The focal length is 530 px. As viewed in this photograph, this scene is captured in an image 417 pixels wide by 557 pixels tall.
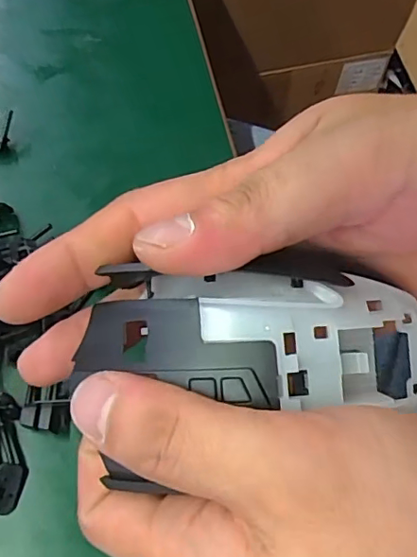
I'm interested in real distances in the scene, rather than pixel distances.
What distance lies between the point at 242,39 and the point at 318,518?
67.7 centimetres

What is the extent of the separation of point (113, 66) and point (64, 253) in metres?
0.222

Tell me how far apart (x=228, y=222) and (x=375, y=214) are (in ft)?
0.138

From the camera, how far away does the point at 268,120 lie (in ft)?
2.639

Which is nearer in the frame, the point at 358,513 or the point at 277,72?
the point at 358,513

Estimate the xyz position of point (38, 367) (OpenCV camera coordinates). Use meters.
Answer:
(-0.061, 0.032, 0.189)

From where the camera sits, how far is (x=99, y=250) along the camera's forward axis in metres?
0.164

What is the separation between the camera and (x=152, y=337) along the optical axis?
16.1 centimetres

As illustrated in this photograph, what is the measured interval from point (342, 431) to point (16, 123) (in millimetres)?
269

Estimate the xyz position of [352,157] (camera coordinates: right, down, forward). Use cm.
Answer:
(3.9, -3.3, 14.5)

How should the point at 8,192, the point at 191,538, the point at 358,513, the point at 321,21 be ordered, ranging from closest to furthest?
the point at 358,513 < the point at 191,538 < the point at 8,192 < the point at 321,21

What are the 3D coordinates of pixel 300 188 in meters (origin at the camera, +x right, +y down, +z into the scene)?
(0.025, -0.025, 0.147)

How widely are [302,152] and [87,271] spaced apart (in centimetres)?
7.4

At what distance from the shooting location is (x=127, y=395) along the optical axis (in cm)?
14.5

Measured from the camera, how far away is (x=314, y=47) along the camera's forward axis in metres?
0.726

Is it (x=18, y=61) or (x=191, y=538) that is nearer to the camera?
(x=191, y=538)

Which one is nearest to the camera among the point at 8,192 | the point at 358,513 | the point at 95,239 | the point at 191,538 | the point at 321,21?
the point at 358,513

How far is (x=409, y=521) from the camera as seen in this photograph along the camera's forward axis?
0.115m

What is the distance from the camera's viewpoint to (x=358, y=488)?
117 mm

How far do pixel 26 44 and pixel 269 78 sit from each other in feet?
1.574

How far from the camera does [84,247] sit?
6.42 inches

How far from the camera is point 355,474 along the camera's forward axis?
0.390 feet

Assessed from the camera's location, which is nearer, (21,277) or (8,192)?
(21,277)
